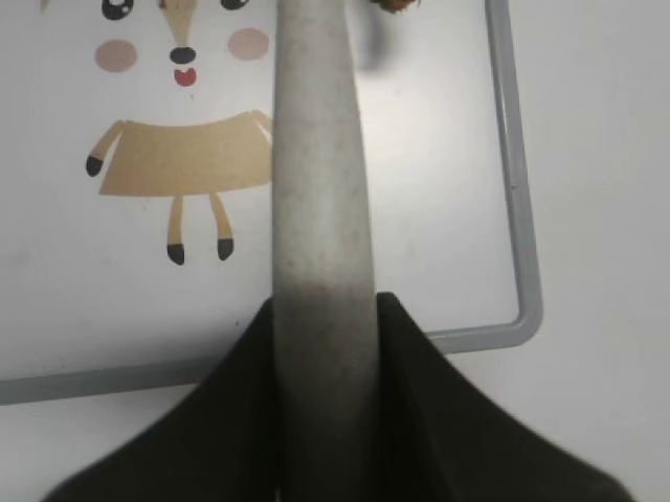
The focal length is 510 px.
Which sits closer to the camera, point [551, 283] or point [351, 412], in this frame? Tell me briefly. Between point [551, 283] and point [351, 412], the one closer to the camera is point [351, 412].
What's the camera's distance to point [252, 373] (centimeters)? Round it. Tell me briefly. From the viewpoint of this photo, point [252, 373] is 8cm away.
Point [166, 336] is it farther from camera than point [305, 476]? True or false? true
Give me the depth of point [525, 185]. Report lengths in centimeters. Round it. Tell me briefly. The z-distance from the camera to point [525, 185] is 18cm.
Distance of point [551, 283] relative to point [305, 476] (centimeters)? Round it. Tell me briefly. The segment joining point [305, 476] and point [551, 283] has a length of 13cm.
